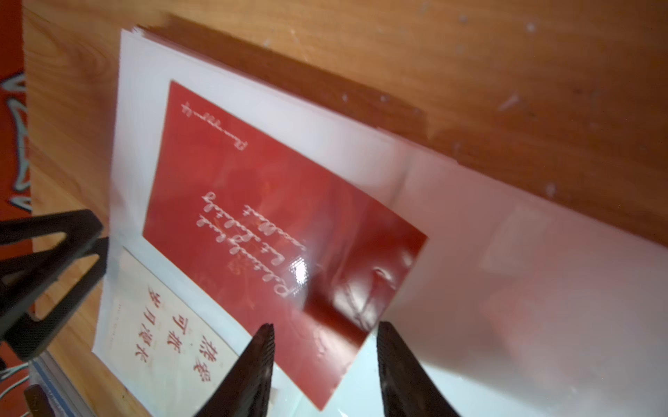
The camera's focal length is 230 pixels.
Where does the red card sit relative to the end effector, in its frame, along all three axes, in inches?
0.6 inches to the left, 0.7 inches up, 1.1 inches forward

